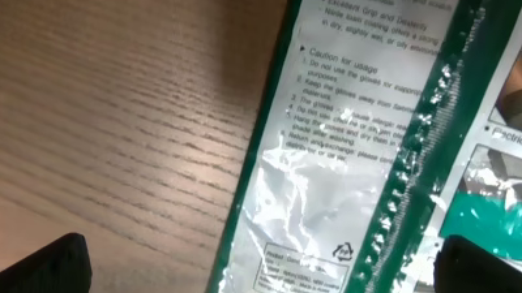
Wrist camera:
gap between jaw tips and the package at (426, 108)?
About 0.089m from the package at (426, 108).
